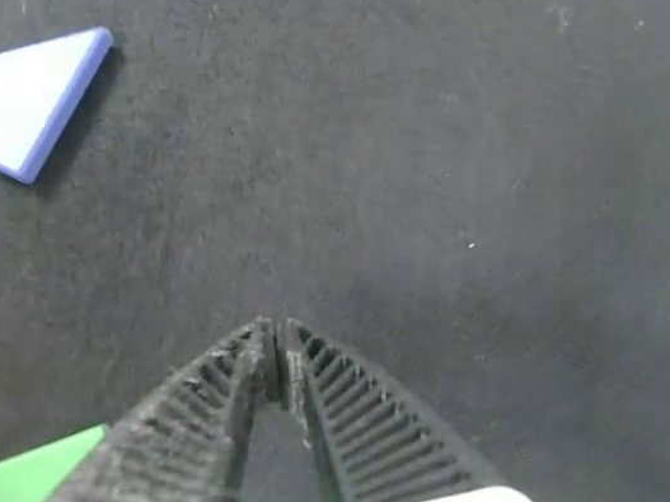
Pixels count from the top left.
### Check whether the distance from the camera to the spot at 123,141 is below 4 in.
No

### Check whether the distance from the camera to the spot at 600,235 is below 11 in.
Yes

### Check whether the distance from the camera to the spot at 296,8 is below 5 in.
No

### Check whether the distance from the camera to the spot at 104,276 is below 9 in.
Yes

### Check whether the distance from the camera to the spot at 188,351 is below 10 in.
Yes

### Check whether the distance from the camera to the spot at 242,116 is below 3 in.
No

